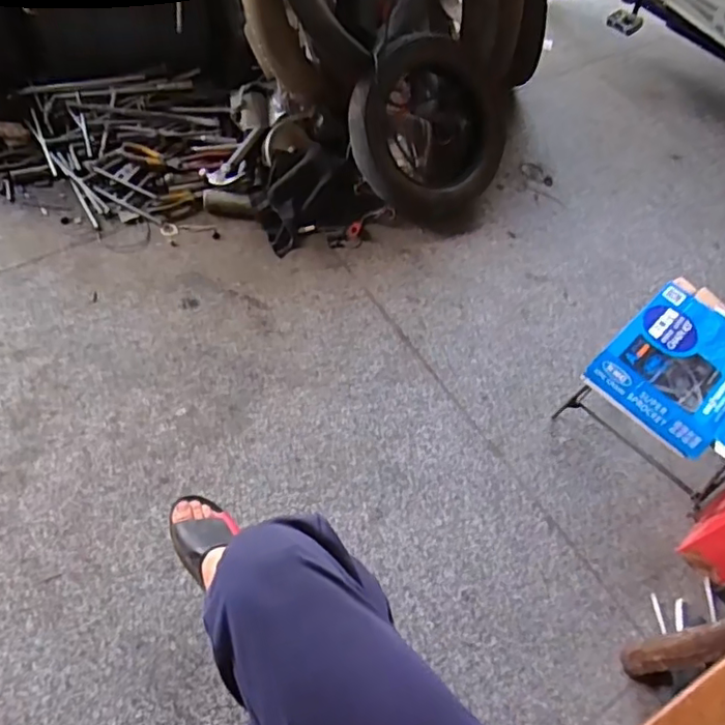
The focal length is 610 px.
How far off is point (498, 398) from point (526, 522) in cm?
25.0

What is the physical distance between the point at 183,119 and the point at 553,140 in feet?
3.373

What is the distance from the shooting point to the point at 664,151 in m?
1.821

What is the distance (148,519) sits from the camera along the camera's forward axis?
992 mm

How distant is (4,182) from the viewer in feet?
4.633

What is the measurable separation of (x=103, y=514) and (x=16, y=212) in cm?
77.9

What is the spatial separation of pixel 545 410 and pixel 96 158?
3.789 feet

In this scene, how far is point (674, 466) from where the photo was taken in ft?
3.687

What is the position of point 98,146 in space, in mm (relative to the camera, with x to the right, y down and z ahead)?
(-625, -512, 1451)

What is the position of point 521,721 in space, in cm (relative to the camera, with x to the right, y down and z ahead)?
(22.9, 51.8, 88.4)

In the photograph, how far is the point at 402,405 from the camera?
116.7cm

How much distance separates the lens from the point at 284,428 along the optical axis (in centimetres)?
111.0

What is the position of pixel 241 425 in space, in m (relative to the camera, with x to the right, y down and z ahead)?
(-0.218, 0.113, 1.106)

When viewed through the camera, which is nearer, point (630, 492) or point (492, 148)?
point (630, 492)

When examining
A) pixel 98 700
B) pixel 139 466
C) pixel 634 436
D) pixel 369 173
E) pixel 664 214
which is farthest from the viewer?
pixel 664 214

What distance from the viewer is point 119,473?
1.035 metres

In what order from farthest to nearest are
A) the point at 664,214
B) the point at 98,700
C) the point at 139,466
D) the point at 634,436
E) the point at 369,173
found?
1. the point at 664,214
2. the point at 369,173
3. the point at 634,436
4. the point at 139,466
5. the point at 98,700

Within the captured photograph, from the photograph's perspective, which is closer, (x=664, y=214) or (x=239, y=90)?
(x=239, y=90)

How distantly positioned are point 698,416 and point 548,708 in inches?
19.70

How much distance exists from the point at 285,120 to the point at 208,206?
0.277m

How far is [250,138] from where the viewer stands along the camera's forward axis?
1.446 m

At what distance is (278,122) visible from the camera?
1431 mm
